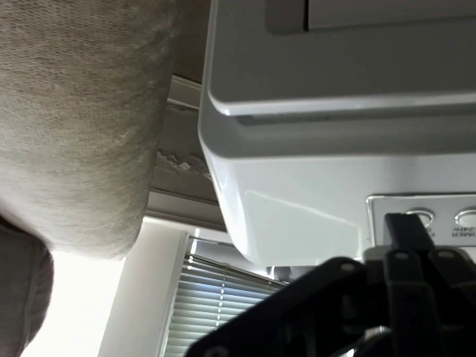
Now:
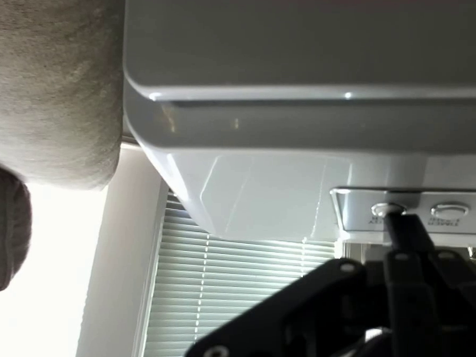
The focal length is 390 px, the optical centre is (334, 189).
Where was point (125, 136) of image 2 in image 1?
[148, 207]
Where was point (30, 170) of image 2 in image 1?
[59, 235]
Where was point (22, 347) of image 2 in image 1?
out of view
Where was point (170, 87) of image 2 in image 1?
[241, 103]
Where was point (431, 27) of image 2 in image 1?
[447, 51]
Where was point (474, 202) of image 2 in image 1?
out of view
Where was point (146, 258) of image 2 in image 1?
[157, 333]
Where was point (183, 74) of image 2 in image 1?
[252, 92]
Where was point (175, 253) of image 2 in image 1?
[186, 327]
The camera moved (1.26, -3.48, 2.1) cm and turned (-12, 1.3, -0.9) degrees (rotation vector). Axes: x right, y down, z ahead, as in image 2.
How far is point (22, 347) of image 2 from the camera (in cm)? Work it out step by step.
Match in image 1: out of view, so can't triangulate
Estimated depth: about 93.1 cm
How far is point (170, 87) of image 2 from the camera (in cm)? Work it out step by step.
Match in image 1: (241, 103)
Lens distortion: small
Without the rotation = (241, 103) rotated by (12, -1.3, 0.9) degrees = (227, 9)
Disparity in y = 9 - 87 = -78 px
Pixels from centre = 9 - 189 = -180 px
Depth = (focal length * move down - pixels from centre * move ahead) / disparity = (390 * (-3.48) - (-180) * 2.1) / (-78) = (-1357.2 - (-378)) / (-78) = -979.2 / (-78) = 12.6 cm
